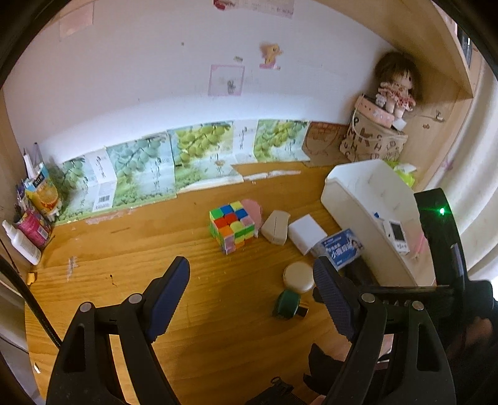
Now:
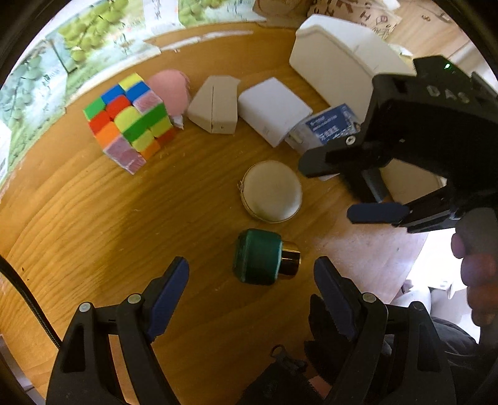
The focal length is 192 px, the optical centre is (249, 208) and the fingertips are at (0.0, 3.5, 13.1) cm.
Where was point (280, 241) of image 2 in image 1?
[299, 297]
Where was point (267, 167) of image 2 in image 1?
[298, 264]
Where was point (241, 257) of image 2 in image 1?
[278, 304]
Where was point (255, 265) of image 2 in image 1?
[284, 307]
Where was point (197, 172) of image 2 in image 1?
[262, 262]
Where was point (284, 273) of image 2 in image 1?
[298, 314]
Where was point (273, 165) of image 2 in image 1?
[301, 264]
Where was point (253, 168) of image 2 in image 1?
[291, 264]
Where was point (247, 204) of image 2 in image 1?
[285, 281]
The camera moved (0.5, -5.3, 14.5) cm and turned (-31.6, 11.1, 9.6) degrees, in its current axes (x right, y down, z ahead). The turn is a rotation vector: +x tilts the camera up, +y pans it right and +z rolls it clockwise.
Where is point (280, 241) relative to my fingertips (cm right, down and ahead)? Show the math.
Match in image 1: (299, 297)
Lens distortion: too large to triangulate
Depth ≈ 12.7 cm
Right of the camera = (x - centre x) · depth / focal length = (280 - 249) · 12.7 / 192 = 2.1 cm
Down from the camera = (y - centre y) · depth / focal length = (241 - 208) · 12.7 / 192 = 2.2 cm
From the fingertips = (right, down, depth) - fingertips = (2.1, 2.2, 12.7) - (0.0, 3.5, 13.1) = (2.1, -1.3, -0.4) cm
Between the fingers? maybe
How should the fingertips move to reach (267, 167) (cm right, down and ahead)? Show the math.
Match in image 1: (298, 264)
Lens distortion: too large to triangulate
Depth ≈ 15.6 cm
Right of the camera = (x - centre x) · depth / focal length = (267 - 249) · 15.6 / 192 = 1.5 cm
Down from the camera = (y - centre y) · depth / focal length = (167 - 208) · 15.6 / 192 = -3.3 cm
From the fingertips = (right, down, depth) - fingertips = (1.5, -3.3, 15.6) - (0.0, 3.5, 13.1) = (1.5, -6.8, 2.5) cm
Between the fingers? no
